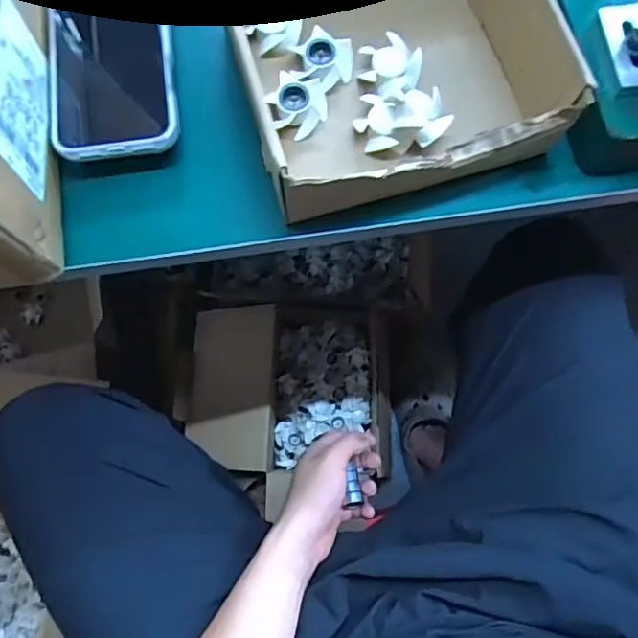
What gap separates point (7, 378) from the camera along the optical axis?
79.8 centimetres

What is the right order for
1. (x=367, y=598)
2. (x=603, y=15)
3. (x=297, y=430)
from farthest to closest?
1. (x=297, y=430)
2. (x=367, y=598)
3. (x=603, y=15)

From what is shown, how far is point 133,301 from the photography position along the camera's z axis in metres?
1.016

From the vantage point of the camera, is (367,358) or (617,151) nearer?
(617,151)

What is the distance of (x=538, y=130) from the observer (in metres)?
0.335

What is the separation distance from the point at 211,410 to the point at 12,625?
1.262ft

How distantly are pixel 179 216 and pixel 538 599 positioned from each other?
387 mm

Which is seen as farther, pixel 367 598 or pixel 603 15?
pixel 367 598

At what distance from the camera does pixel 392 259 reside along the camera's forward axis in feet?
3.199

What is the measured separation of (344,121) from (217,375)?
57.2 centimetres

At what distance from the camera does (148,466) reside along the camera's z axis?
522 millimetres

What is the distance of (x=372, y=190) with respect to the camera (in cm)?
39.0

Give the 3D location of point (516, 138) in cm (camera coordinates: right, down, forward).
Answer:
(12.2, -11.2, 33.7)

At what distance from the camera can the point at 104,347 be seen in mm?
947

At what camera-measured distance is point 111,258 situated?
374 mm

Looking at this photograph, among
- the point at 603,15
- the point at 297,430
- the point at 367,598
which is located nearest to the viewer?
the point at 603,15

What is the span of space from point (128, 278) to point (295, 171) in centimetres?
71.3

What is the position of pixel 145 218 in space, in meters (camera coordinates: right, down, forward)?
(-0.123, -0.071, 0.385)

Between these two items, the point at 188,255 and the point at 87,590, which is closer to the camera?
the point at 188,255

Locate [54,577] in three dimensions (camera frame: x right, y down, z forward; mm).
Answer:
(-227, 221, 466)

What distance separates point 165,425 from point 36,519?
148mm

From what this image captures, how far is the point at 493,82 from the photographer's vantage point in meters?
0.402

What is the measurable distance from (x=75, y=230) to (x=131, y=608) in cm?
31.8
